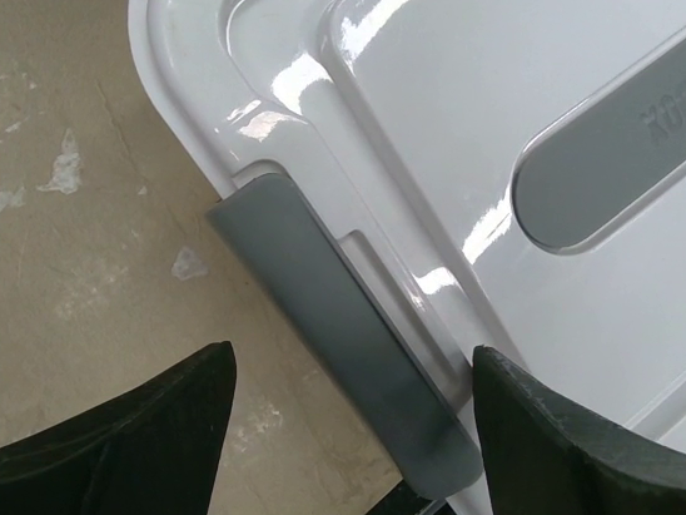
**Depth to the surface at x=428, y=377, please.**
It's roughly 138mm from the lens.

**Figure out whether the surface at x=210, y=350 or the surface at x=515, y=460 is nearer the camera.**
That's the surface at x=515, y=460.

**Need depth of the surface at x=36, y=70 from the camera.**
It's 252mm away.

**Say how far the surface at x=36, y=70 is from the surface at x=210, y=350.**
189mm

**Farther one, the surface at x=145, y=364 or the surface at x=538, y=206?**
The farther one is the surface at x=145, y=364.

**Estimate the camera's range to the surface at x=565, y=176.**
Its depth is about 147mm.

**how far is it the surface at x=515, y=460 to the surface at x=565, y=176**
Roughly 83mm.

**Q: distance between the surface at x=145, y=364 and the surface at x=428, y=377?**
About 189mm.

